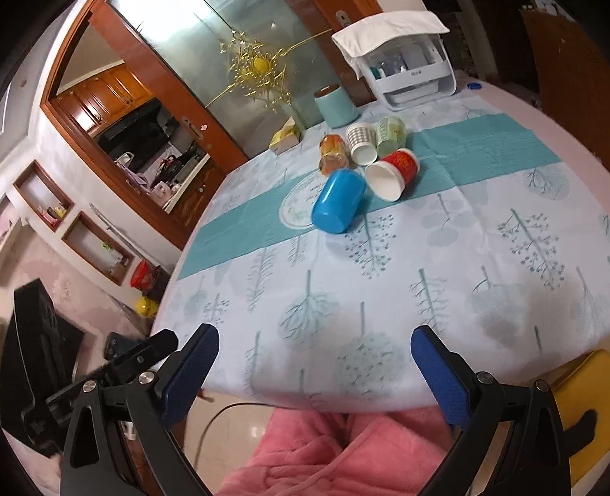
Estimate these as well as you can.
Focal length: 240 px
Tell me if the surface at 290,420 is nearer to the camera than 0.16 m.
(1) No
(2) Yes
(1)
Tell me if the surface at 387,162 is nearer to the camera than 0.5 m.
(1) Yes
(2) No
(1)
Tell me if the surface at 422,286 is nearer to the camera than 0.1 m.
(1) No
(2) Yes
(1)
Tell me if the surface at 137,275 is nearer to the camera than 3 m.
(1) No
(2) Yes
(2)
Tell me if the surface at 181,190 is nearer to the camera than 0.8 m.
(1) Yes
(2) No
(2)
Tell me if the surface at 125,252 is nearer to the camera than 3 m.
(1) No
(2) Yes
(2)
